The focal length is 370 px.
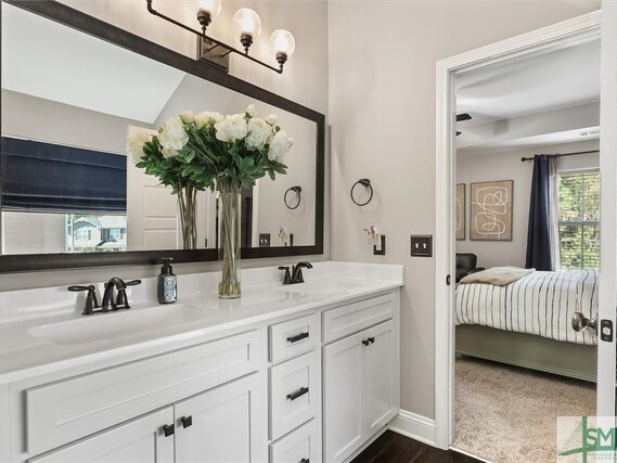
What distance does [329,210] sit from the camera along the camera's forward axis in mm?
2510

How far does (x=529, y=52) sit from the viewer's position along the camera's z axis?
1.76 m

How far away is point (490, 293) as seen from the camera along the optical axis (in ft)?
10.4

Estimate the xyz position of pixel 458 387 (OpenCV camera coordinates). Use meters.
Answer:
(1.14, 1.18, 2.77)

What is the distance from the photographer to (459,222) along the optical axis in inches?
244

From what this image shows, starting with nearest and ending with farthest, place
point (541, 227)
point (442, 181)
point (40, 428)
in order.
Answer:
1. point (40, 428)
2. point (442, 181)
3. point (541, 227)

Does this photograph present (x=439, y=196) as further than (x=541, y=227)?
No

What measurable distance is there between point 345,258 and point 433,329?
0.70 meters

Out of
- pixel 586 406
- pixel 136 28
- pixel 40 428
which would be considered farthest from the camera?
pixel 586 406

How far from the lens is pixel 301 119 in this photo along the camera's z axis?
7.60 ft

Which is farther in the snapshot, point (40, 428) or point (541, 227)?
point (541, 227)

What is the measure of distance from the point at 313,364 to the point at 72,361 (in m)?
0.94

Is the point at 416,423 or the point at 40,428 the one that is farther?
the point at 416,423

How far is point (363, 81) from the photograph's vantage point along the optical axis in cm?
234

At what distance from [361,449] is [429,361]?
1.93 ft

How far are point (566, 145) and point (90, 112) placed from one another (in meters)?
5.97

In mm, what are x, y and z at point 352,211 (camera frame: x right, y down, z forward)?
(292, -127, 2407)

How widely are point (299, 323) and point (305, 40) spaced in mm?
1796

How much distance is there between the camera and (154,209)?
163cm

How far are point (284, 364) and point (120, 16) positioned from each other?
153 cm

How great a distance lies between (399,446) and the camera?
2.02 metres

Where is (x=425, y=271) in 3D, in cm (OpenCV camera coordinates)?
(66, 23, 207)

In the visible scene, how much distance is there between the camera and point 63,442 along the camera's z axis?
2.95 feet
